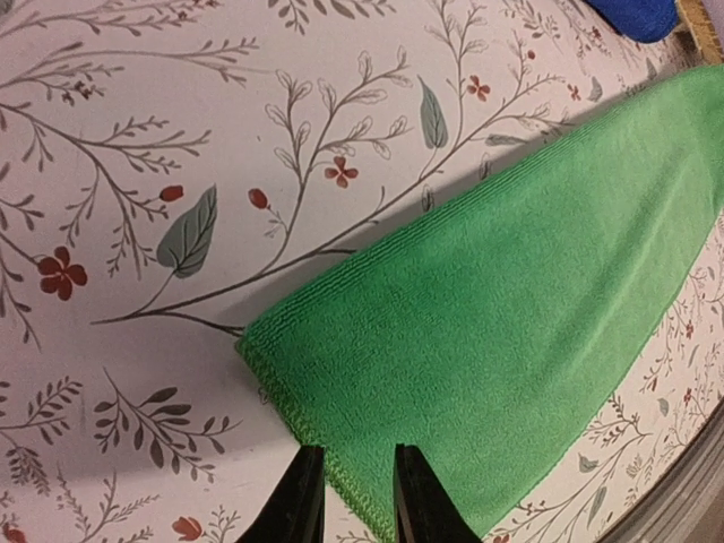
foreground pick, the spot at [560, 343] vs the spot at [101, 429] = The spot at [101, 429]
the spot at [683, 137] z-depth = 251 mm
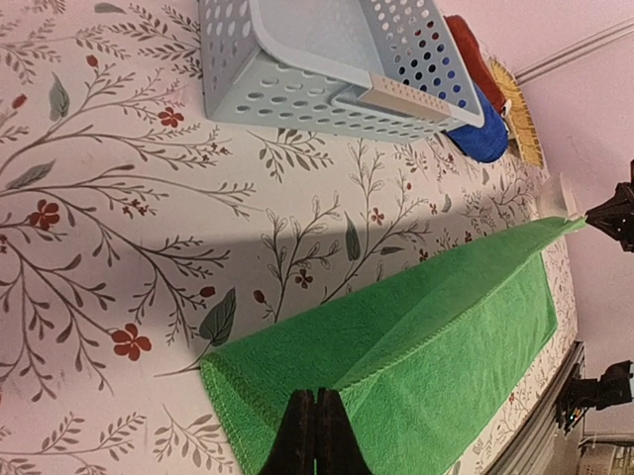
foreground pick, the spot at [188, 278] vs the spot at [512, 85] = The spot at [188, 278]
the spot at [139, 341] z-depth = 145 mm
